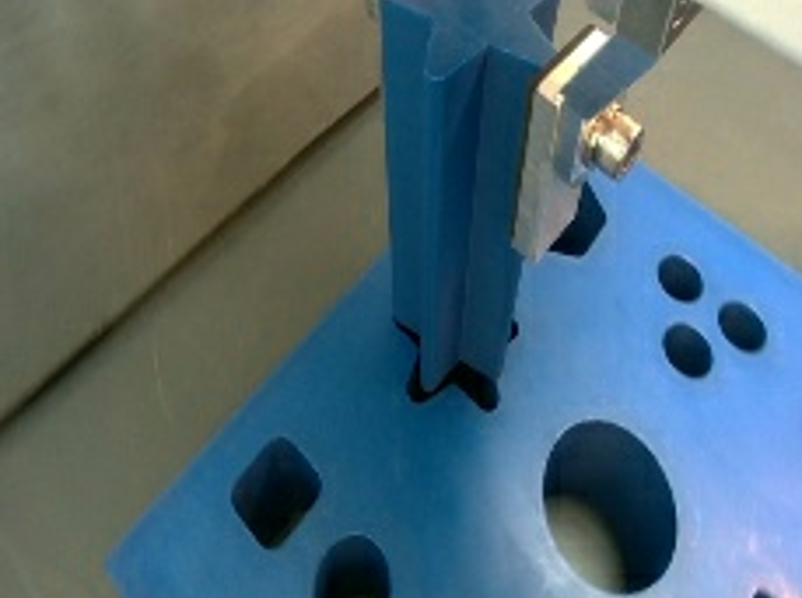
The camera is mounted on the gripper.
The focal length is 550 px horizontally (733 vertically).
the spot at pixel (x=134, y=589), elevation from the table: 5.1 cm.
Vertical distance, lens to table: 22.3 cm.
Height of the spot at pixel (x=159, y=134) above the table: 4.1 cm.
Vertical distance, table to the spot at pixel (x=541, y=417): 5.2 cm.
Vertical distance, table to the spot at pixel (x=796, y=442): 5.1 cm.
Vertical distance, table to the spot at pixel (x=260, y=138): 1.9 cm.
